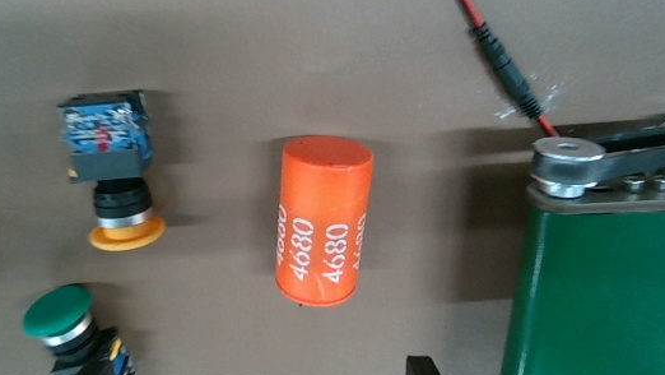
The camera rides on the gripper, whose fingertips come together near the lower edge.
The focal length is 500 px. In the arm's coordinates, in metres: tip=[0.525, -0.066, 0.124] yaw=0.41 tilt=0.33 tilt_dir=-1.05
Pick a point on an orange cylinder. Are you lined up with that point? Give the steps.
Orange cylinder: pixel (325, 170)
Going straight down, the gripper lands at: (266, 196)
Error right in the image ≈ 0.029 m
Error up in the image ≈ 0.033 m
Image right, in the arm's axes = (cos(yaw), sin(yaw)) = (cos(0.41), sin(0.41)) = (0.917, 0.399)
Image up, in the arm's axes = (-sin(yaw), cos(yaw)) = (-0.399, 0.917)
Move = error right × image right + error up × image up = 0.029 × (0.917, 0.399) + 0.033 × (-0.399, 0.917) = (0.013, 0.042) m
Goal = tip + move = (0.525, -0.066) + (0.013, 0.042) = (0.538, -0.024) m
Distance to move = √(0.013² + 0.042²) = 0.044 m
Lined up (within 0.02 m)? 0.044 ≥ 0.02, so no
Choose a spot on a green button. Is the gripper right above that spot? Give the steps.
Green button: pixel (56, 310)
Going straight down, the gripper lands at: (266, 196)
Error right in the image ≈ -0.122 m
Error up in the image ≈ -0.056 m
Image right, in the arm's axes = (cos(yaw), sin(yaw)) = (cos(0.41), sin(0.41)) = (0.917, 0.399)
Image up, in the arm's axes = (-sin(yaw), cos(yaw)) = (-0.399, 0.917)
Move = error right × image right + error up × image up = -0.122 × (0.917, 0.399) + (-0.056) × (-0.399, 0.917) = (-0.090, -0.100) m
Goal = tip + move = (0.525, -0.066) + (-0.090, -0.100) = (0.435, -0.166) m
Distance to move = √((-0.090)² + (-0.100)²) = 0.135 m
Lined up (within 0.02 m)? 0.135 ≥ 0.02, so no
